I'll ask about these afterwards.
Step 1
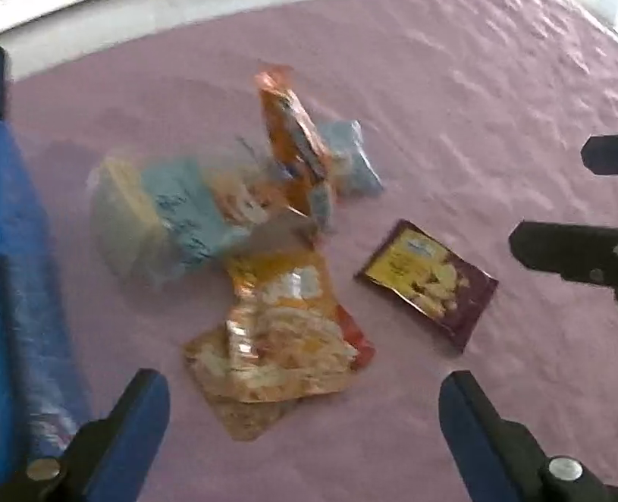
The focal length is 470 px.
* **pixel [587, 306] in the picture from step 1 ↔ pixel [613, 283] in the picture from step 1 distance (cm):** 19
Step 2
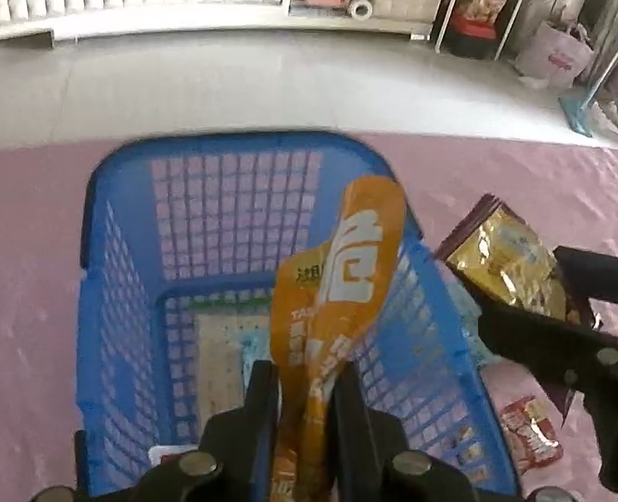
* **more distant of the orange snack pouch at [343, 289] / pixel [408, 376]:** pixel [408, 376]
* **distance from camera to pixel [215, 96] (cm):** 125
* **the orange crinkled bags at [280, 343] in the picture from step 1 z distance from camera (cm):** 24
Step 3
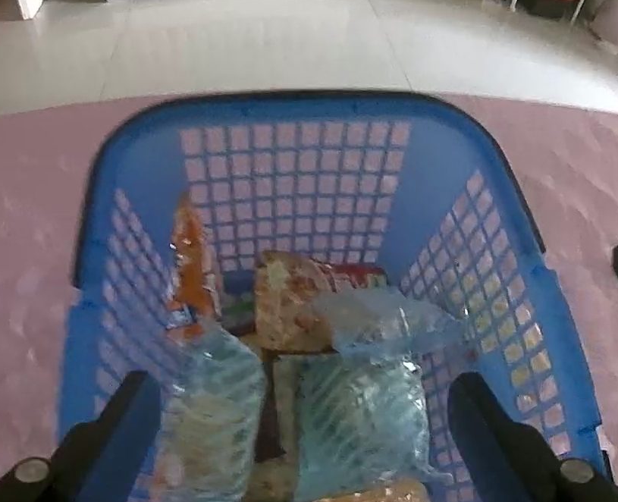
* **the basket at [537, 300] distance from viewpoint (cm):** 16
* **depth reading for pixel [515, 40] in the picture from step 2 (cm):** 164
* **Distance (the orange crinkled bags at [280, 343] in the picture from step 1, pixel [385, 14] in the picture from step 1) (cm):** 38
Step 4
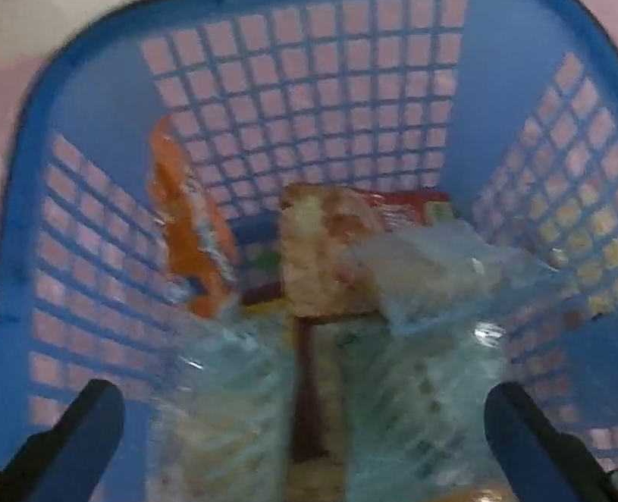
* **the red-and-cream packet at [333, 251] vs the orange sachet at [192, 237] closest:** orange sachet
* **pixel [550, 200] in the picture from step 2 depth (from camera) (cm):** 50
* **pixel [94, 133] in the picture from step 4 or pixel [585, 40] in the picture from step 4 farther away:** pixel [94, 133] in the picture from step 4
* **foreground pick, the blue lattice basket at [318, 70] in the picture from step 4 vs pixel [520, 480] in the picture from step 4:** pixel [520, 480] in the picture from step 4
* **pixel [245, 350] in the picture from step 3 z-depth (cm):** 19
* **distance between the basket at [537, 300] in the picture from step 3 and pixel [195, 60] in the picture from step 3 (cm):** 114
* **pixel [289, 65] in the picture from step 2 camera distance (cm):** 141
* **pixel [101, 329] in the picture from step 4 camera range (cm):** 13
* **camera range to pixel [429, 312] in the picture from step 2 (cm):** 23
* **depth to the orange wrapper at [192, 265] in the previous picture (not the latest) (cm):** 21
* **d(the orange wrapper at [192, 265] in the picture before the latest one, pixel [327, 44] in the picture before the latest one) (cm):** 113
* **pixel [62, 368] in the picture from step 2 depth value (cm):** 29
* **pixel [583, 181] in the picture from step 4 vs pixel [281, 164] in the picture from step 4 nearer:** pixel [583, 181] in the picture from step 4
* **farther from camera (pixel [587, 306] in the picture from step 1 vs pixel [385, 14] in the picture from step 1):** pixel [385, 14] in the picture from step 1
